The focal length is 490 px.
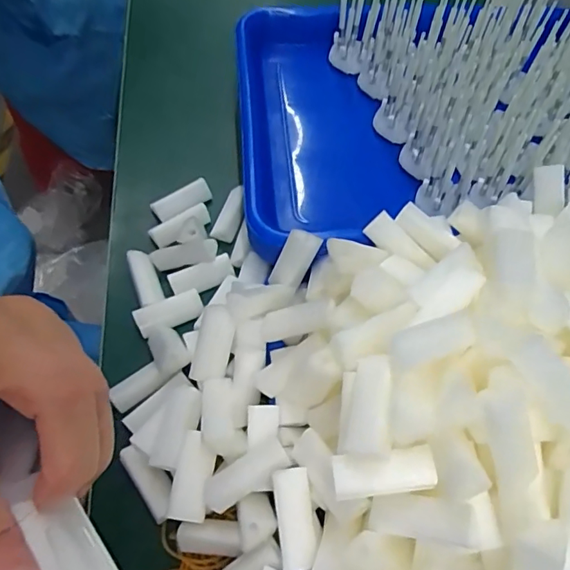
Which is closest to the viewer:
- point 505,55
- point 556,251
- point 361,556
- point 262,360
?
point 361,556

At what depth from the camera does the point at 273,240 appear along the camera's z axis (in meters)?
0.324

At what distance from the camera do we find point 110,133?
1012mm

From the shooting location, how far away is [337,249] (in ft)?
0.868

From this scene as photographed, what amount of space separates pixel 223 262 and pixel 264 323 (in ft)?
0.265

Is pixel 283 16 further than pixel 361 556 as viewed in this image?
Yes

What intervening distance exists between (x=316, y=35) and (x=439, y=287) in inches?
11.85

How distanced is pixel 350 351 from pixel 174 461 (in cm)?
11.6

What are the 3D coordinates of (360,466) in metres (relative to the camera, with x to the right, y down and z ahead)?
(0.034, 0.081, 0.219)

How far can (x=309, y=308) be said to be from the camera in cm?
28.4

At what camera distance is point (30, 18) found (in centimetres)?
85.0

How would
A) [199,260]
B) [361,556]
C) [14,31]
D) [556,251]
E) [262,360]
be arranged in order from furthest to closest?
[14,31], [199,260], [262,360], [556,251], [361,556]

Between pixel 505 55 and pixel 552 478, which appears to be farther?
pixel 505 55

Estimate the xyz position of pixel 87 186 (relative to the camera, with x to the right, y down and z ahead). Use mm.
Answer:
(-468, -233, 1199)

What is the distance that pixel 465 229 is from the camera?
290 millimetres

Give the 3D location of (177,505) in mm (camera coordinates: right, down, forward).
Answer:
(-57, 117, 265)

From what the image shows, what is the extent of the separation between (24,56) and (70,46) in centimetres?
10.3

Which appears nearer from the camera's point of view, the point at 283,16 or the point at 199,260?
the point at 199,260

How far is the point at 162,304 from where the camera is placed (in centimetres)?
34.4

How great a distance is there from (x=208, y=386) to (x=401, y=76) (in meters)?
0.294

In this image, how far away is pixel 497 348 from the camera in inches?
8.55

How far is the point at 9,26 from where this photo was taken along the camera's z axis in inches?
34.24

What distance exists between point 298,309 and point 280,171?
14.8cm
